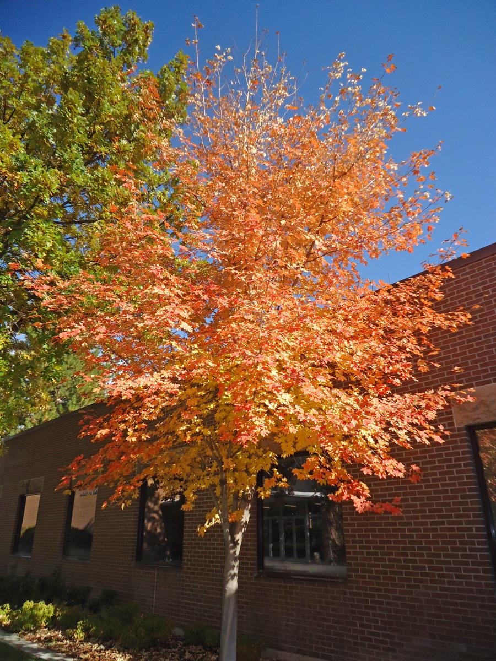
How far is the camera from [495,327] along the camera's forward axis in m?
7.08

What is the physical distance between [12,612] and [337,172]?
39.6 ft

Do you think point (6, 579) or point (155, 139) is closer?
point (155, 139)

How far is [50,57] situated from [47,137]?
319cm

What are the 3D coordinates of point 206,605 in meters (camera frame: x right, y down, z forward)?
(-0.88, 5.90, 9.61)

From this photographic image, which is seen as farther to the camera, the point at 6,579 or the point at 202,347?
the point at 6,579

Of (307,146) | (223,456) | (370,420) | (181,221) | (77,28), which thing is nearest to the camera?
(370,420)

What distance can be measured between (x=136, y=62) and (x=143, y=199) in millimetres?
4305

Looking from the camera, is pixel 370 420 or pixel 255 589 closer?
pixel 370 420

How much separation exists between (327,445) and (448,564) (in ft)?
8.67

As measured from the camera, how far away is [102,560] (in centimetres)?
1311

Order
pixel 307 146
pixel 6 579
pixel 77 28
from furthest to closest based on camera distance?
pixel 6 579 > pixel 77 28 > pixel 307 146

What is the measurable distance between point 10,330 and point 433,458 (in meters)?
10.7

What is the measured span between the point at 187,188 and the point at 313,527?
6.75 metres

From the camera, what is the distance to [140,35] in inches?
517

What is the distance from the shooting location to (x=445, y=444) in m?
7.02

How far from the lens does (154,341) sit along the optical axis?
694 cm

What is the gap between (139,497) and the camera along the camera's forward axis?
12.5 metres

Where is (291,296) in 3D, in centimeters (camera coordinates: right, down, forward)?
(69, -54, 706)

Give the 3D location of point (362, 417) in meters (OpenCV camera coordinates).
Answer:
(1.50, 1.13, 5.82)

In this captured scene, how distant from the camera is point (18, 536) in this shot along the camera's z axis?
18547mm

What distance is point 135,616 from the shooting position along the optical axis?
9344mm

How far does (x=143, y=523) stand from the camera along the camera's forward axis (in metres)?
12.3
